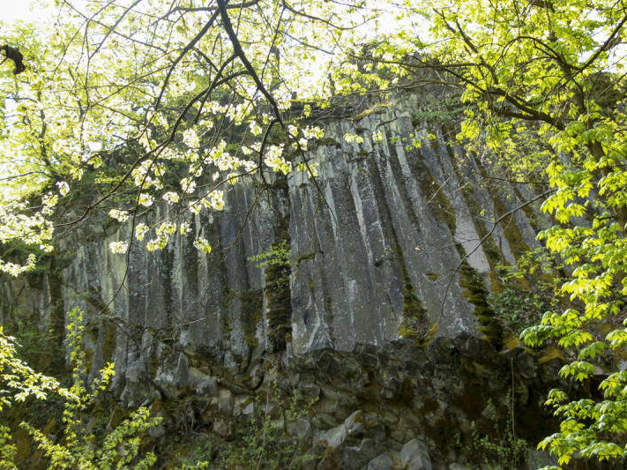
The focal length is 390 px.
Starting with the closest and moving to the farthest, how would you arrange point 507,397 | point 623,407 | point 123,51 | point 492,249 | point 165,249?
1. point 623,407
2. point 123,51
3. point 507,397
4. point 492,249
5. point 165,249

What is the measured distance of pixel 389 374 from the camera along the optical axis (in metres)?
8.16

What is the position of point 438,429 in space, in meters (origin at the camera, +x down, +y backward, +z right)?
(3.87, -7.58, 2.49)

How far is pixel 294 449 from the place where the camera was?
843 cm

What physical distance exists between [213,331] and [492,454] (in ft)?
23.2

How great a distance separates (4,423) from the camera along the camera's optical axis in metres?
11.0

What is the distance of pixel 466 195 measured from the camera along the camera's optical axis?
385 inches

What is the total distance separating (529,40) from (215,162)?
4.02m

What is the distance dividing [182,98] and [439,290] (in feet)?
29.8

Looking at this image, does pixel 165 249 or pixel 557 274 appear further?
pixel 165 249

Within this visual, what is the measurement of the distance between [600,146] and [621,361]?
440 cm

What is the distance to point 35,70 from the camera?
4.75 metres

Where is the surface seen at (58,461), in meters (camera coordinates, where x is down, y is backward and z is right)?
(3.62, -6.32, -4.06)

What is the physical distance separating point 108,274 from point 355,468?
9.50 metres

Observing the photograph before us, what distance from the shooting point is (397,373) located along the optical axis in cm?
812

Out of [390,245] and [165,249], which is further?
[165,249]

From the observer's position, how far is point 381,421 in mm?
8008

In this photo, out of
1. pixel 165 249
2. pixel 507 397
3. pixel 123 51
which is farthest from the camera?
pixel 165 249

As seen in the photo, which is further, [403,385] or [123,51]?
[403,385]

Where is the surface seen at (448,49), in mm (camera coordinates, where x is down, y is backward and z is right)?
(-2594, -5341, 1894)

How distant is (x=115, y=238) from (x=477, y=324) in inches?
446

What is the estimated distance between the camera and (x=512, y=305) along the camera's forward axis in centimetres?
797

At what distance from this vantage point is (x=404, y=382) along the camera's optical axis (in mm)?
8053
